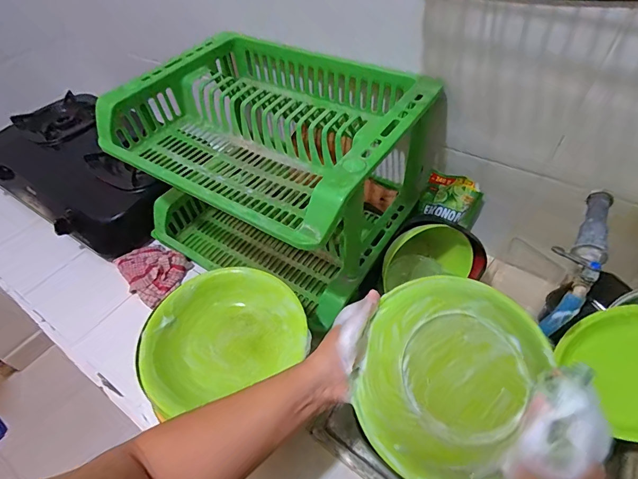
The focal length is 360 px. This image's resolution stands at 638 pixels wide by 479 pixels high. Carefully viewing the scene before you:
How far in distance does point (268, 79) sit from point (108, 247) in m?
0.509

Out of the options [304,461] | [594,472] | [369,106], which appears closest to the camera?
[594,472]

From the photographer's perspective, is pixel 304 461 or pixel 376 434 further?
pixel 304 461

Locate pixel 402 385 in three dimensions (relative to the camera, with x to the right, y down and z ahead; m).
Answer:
(0.084, 0.146, 0.358)

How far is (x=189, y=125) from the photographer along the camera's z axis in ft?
2.229

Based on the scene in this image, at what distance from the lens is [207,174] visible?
591 millimetres

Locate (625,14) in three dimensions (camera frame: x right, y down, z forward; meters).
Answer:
(0.349, -0.257, 0.407)

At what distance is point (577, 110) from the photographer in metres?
0.496

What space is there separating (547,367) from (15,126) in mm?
1355

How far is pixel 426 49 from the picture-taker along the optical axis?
1.822ft

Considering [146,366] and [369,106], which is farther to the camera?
[369,106]

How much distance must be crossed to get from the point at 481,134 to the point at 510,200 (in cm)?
18.2

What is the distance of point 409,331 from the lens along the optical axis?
38.1cm

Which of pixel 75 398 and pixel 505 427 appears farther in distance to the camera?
pixel 75 398

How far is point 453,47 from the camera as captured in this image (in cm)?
53.3

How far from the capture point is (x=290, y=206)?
1.743 feet

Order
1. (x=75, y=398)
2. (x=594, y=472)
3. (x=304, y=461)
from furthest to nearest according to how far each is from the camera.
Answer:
(x=75, y=398)
(x=304, y=461)
(x=594, y=472)

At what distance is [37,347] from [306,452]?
1499mm

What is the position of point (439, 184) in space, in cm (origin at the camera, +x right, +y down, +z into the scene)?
(22.2, -10.2, 65.8)

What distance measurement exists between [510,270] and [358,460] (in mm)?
455

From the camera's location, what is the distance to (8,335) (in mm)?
1373

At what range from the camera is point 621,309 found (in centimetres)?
53.2

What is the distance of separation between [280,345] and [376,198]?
1.297 ft
